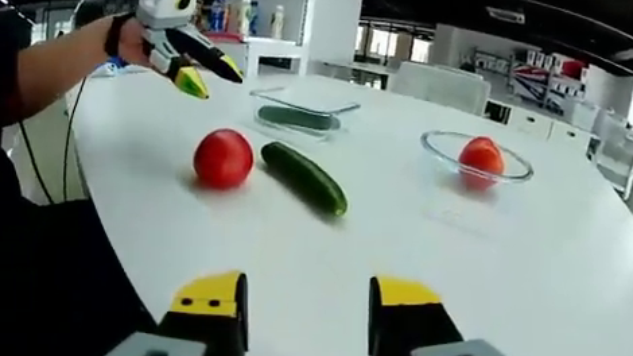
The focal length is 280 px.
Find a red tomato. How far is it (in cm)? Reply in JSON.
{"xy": [222, 155], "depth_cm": 30.1}
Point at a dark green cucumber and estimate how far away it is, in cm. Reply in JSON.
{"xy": [291, 166], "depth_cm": 34.0}
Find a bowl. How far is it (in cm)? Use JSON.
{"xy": [450, 142], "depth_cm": 41.7}
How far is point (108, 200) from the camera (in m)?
0.244
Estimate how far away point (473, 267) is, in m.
0.225
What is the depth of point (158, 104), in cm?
61.7
